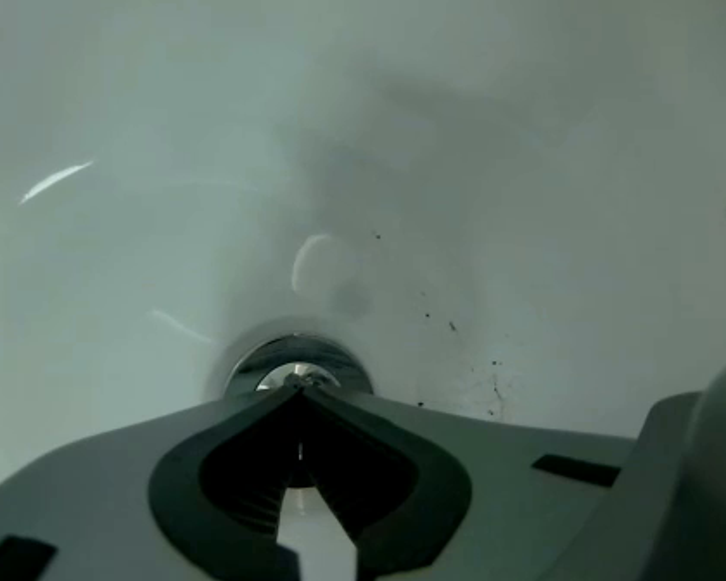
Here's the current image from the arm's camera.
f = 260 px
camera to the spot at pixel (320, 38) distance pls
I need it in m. The depth is 0.209 m.
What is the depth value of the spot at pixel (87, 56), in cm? That's 12.0 cm.
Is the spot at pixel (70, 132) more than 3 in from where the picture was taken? Yep.
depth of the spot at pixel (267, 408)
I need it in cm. I'd say 9.0 cm.
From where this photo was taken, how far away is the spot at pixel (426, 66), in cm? It's roughly 24.7 cm from the lens.
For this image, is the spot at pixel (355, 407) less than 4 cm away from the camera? Nope.
